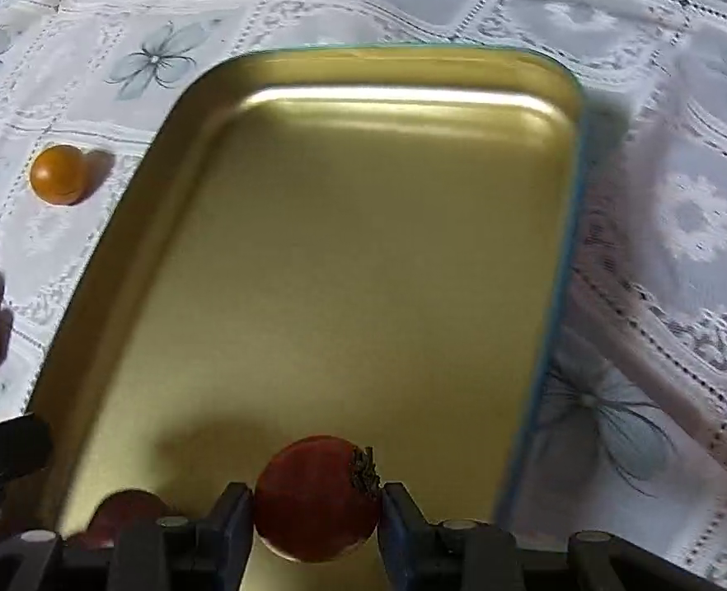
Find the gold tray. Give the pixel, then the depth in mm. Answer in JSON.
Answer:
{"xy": [347, 236], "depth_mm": 274}

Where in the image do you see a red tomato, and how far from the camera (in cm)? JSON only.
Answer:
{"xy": [318, 499], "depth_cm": 12.7}

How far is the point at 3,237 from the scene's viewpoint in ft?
1.182

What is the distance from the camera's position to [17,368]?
0.996ft

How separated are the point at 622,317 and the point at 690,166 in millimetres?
96

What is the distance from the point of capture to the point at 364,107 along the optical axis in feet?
0.996

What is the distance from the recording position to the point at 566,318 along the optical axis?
0.792ft

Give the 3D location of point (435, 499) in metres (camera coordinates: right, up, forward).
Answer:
(0.026, -0.072, 0.210)

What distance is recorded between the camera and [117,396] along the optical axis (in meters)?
0.273

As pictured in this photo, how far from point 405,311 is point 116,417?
143mm

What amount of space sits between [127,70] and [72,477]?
0.277 m

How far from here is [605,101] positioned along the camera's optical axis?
30.1 centimetres

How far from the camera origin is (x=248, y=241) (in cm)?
29.0

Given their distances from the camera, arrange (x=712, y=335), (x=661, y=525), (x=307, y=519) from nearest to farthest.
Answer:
(x=307, y=519)
(x=661, y=525)
(x=712, y=335)

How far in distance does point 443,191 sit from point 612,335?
95 millimetres

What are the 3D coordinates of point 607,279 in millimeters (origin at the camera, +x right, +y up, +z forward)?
(104, 8, 248)

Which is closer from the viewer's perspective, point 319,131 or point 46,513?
point 46,513

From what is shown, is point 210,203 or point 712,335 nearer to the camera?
point 712,335

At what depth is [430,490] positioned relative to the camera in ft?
0.698
